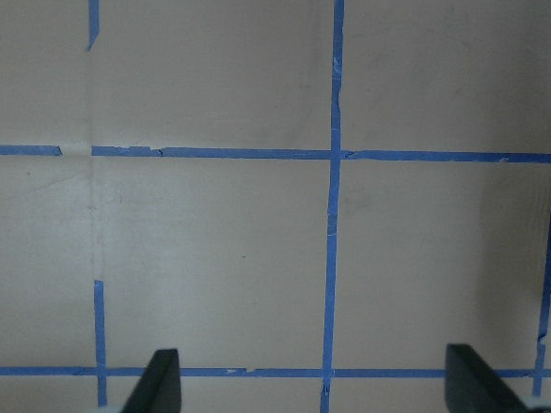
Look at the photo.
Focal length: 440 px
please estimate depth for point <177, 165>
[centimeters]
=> Around 44.8 cm.
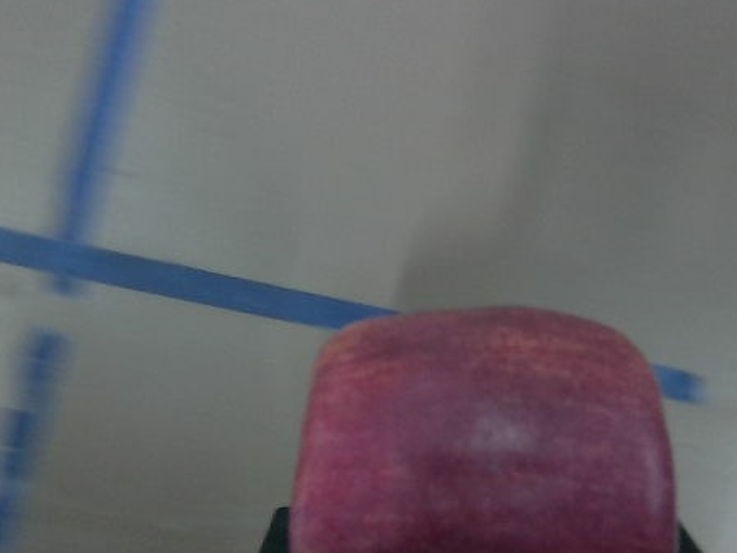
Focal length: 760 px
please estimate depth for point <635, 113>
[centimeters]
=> Around 23.3 cm.
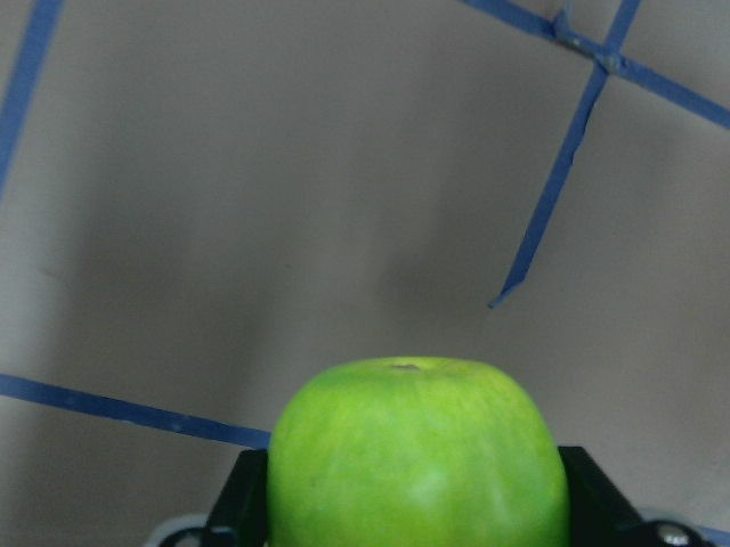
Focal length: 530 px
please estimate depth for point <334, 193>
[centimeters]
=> Around 24.9 cm.
